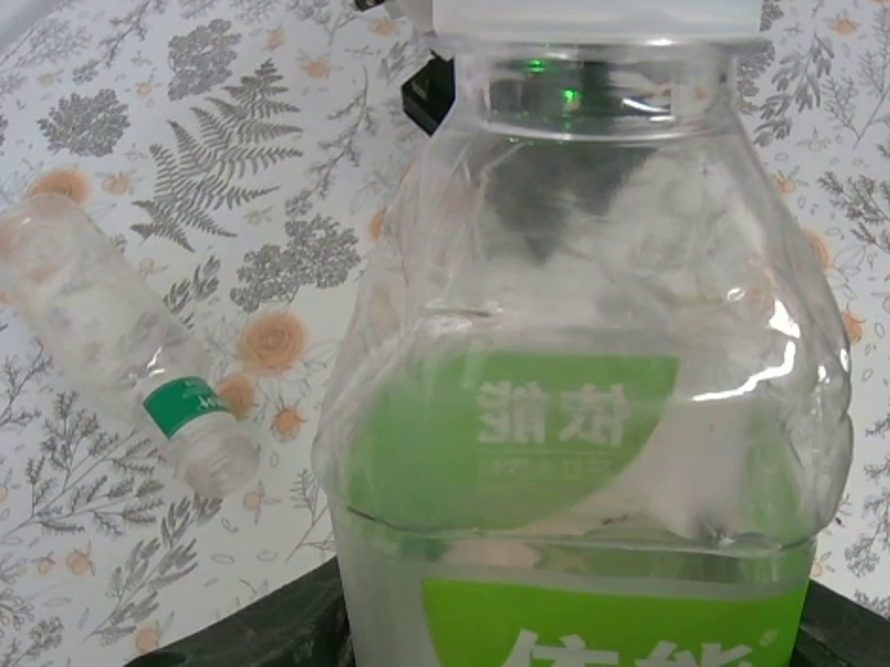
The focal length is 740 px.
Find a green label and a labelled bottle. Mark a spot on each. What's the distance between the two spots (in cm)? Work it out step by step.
Green label: at (178, 401), depth ≈ 38.3 cm
Labelled bottle: at (99, 320), depth ≈ 39.1 cm
Gap in the image plane ≈ 6.4 cm
Depth gap = 39.1 − 38.3 = 0.8 cm
Total distance = √(gap in the image plane² + depth gap²) = √(6.4² + 0.8²) = 6.4 cm
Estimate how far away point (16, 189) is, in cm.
49.2
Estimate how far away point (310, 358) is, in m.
0.445
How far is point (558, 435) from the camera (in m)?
0.080
